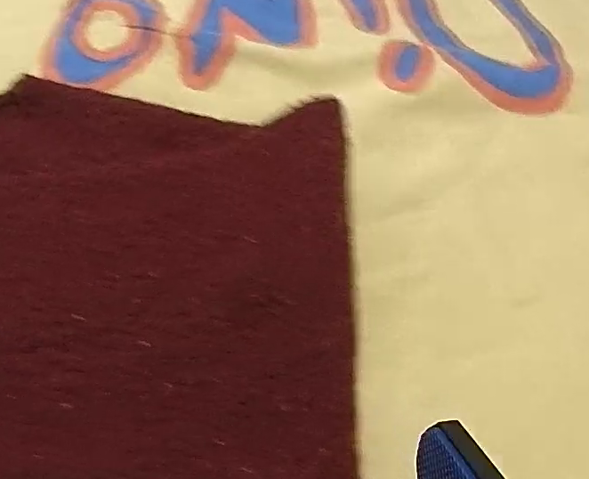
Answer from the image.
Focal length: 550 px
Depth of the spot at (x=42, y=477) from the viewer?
Maybe 17.5 cm.
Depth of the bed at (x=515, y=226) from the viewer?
Maybe 26.7 cm.
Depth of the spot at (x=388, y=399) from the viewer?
Maybe 21.7 cm.
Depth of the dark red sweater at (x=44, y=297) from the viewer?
Maybe 21.3 cm.
